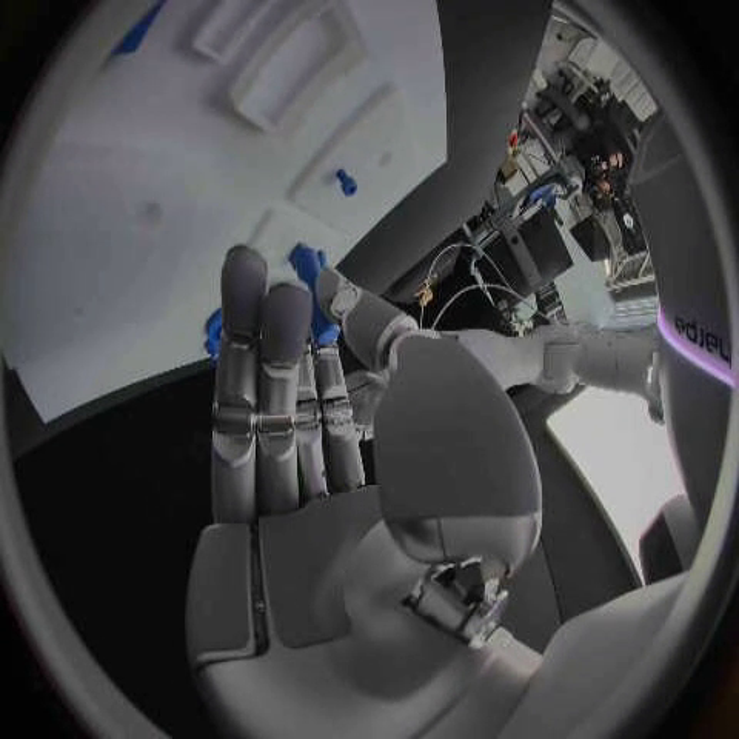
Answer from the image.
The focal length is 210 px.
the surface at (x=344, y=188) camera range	15.2cm
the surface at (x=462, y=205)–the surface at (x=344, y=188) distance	39.9cm
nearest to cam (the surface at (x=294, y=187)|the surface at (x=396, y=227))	The surface at (x=294, y=187)
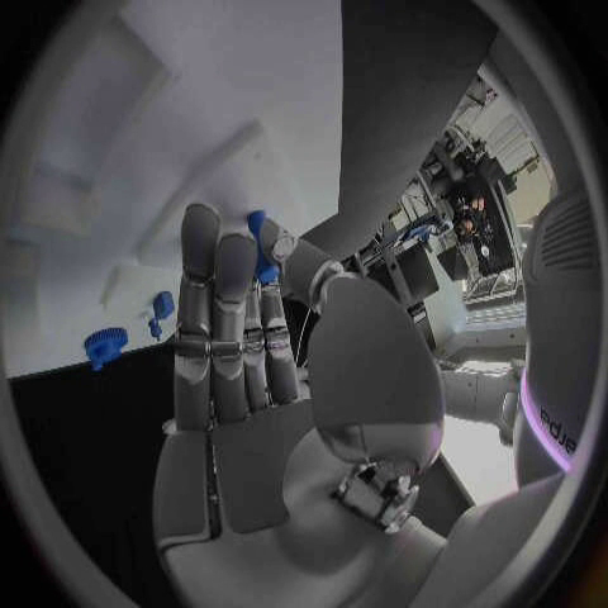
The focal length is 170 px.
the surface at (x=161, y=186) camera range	6.4cm
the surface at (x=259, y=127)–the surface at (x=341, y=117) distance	5.6cm
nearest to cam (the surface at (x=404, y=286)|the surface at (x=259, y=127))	The surface at (x=259, y=127)
